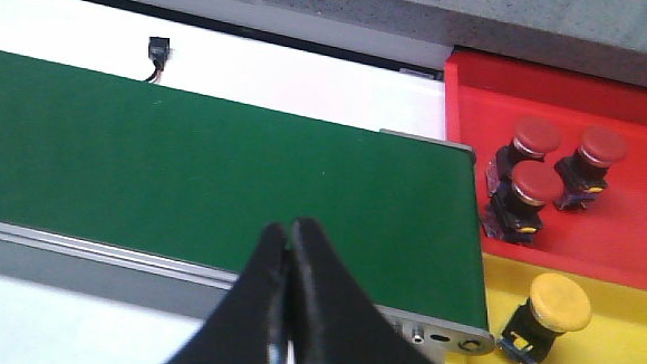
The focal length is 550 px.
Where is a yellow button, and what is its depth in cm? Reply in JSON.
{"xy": [560, 303], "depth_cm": 34.3}
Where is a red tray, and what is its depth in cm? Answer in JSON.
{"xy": [599, 241], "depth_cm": 47.6}
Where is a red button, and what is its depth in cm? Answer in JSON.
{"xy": [534, 178], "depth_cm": 41.5}
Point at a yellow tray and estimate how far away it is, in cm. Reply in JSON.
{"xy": [601, 358], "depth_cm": 40.1}
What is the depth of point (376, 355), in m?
0.07
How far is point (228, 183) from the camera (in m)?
0.39
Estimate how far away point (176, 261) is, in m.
0.34
